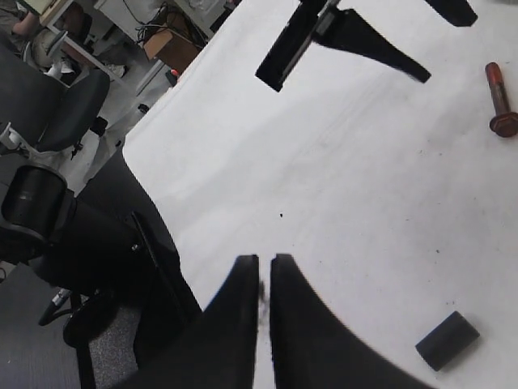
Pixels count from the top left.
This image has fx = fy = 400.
camera-to-bolt distance:
0.294 meters
the small black block long side:
0.034 meters
depth at the small black block:
0.233 meters
